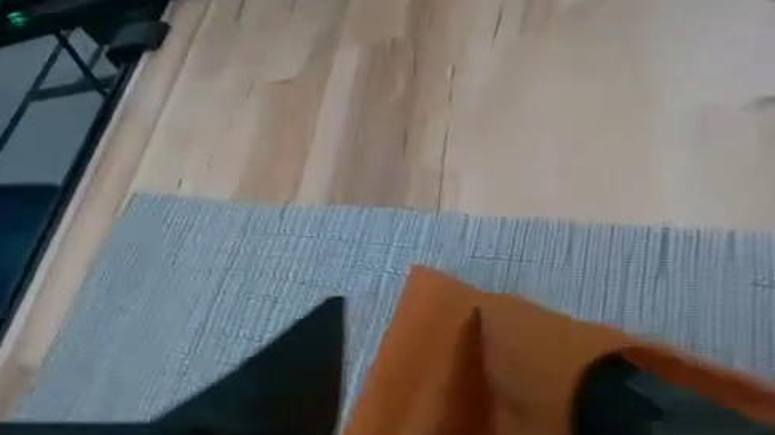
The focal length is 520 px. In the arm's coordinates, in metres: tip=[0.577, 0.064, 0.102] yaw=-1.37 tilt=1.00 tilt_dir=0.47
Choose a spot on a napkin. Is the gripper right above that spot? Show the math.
Napkin: at (471, 354)
Going straight down, the gripper lands at: (503, 417)
Gap right in the image ≈ -0.005 m
Gap up in the image ≈ 0.017 m
Image right, in the arm's axes = (cos(yaw), sin(yaw)) = (cos(-1.37), sin(-1.37)) = (0.199, -0.980)
Image up, in the arm's axes = (-sin(yaw), cos(yaw)) = (0.980, 0.199)
Move = gap right × image right + gap up × image up = -0.005 × (0.199, -0.980) + 0.017 × (0.980, 0.199) = (0.016, 0.008) m
Goal = tip + move = (0.577, 0.064) + (0.016, 0.008) = (0.593, 0.072) m
Length of the move = √(0.016² + 0.008²) = 0.018 m
Lined up (within 0.02 m)? 0.018 < 0.02, so yes
